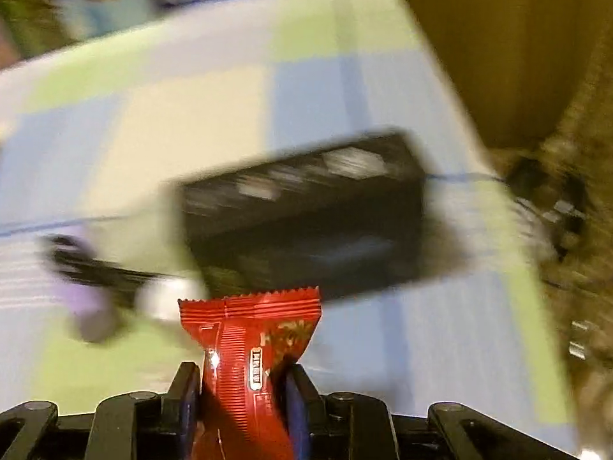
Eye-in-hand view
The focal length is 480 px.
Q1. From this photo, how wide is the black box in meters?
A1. 0.118 m

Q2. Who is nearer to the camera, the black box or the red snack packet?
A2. The red snack packet

